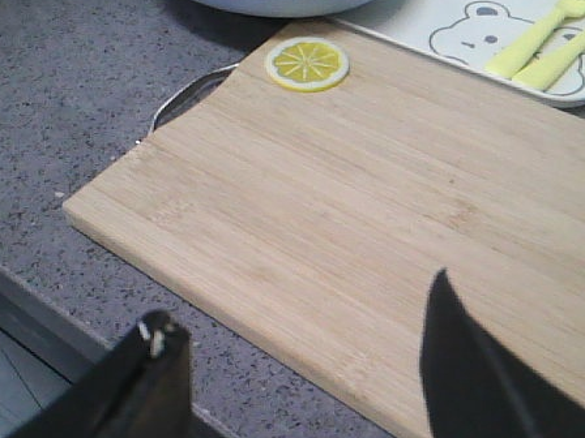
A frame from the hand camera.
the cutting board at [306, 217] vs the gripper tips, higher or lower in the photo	higher
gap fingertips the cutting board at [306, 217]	24 cm
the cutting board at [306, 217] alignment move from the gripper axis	right: 1 cm / down: 7 cm
